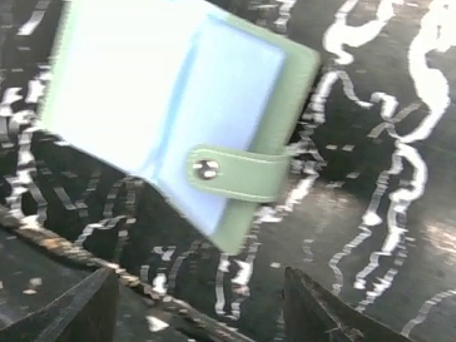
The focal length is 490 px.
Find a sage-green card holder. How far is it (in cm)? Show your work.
Location: (171, 88)
Opposite edges: (135, 175), (212, 5)
Apparent size = √((212 − 135)² + (175 − 5)²) = 187 px
Real size ≈ 10.0 cm
Distance = focal length × real size / apparent size = 490 × 10.0 / 187 = 26.2 cm
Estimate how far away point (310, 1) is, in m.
0.238
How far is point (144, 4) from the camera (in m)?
0.259
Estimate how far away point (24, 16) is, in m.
0.293
